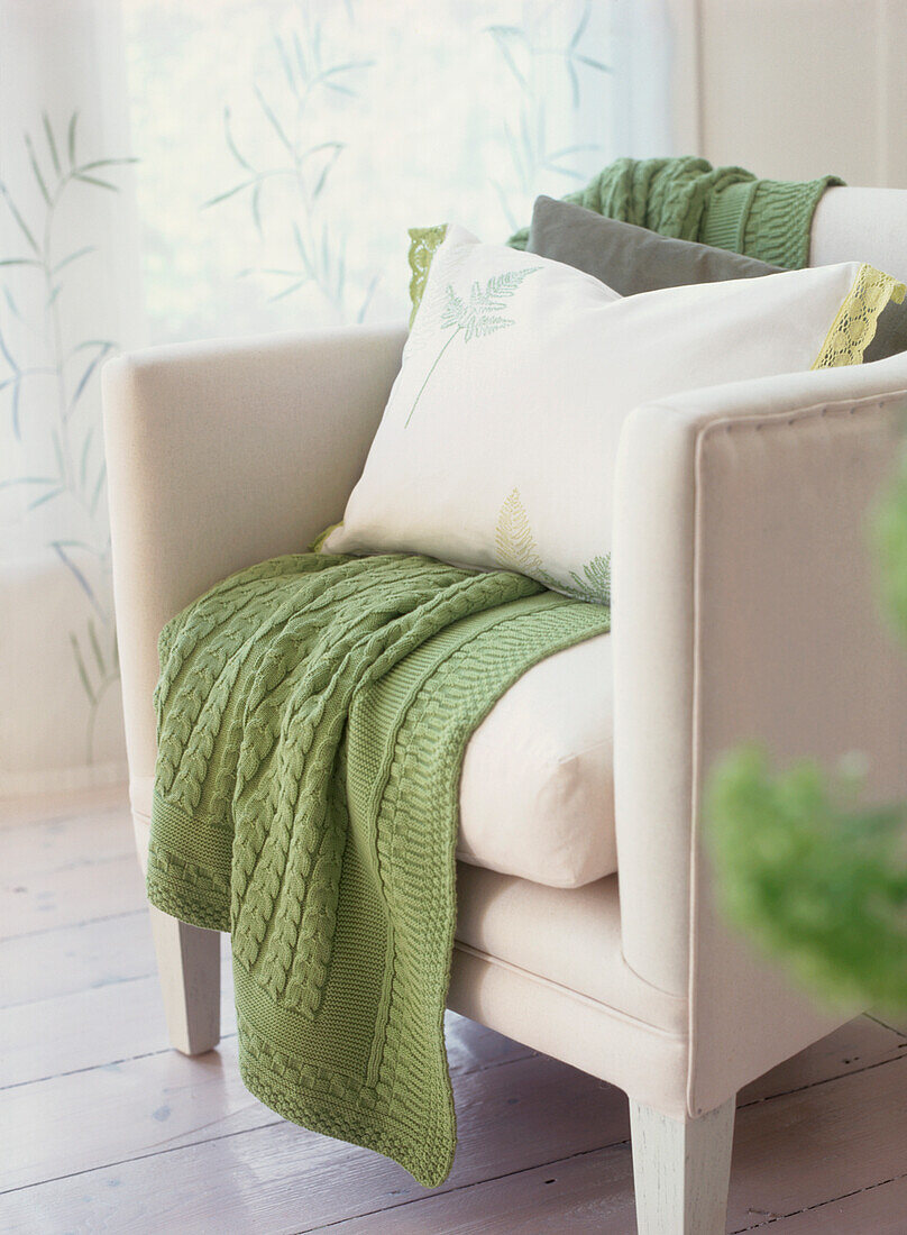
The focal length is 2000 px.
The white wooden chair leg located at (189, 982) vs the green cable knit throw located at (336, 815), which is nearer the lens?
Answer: the green cable knit throw
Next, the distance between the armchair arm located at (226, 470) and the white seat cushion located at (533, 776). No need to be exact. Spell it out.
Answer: seventy centimetres
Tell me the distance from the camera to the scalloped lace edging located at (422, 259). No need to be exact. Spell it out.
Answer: two hundred forty-four centimetres
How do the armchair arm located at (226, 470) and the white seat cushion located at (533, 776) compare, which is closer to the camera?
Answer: the white seat cushion
